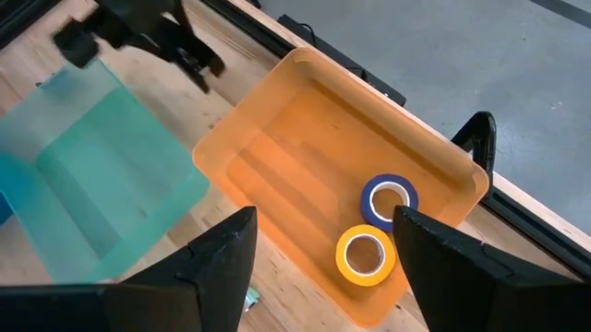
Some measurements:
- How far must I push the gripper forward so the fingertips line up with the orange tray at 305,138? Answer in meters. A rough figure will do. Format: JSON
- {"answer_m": 0.28}
